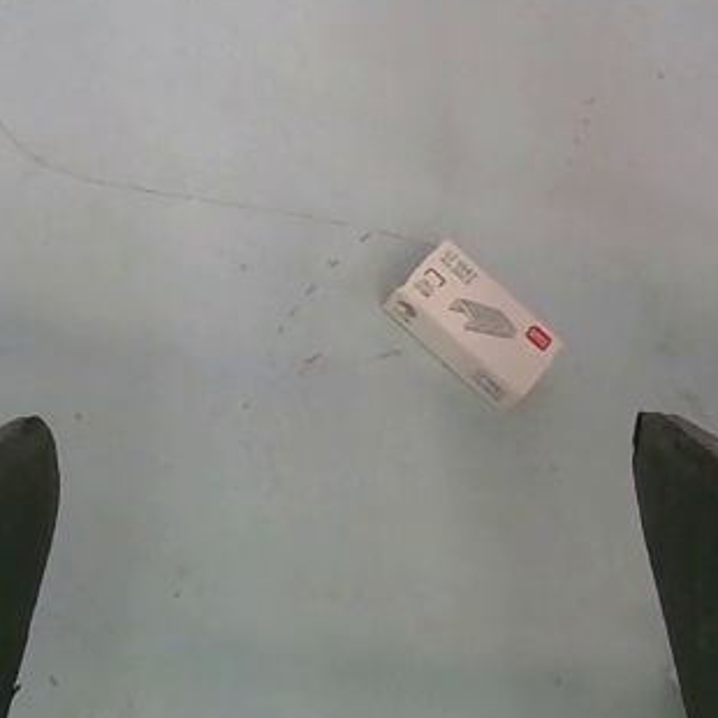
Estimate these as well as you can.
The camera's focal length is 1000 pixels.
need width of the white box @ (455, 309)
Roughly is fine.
approximately 0.03 meters
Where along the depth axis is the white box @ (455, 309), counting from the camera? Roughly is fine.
approximately 0.33 meters
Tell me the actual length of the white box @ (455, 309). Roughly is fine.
approximately 0.05 meters
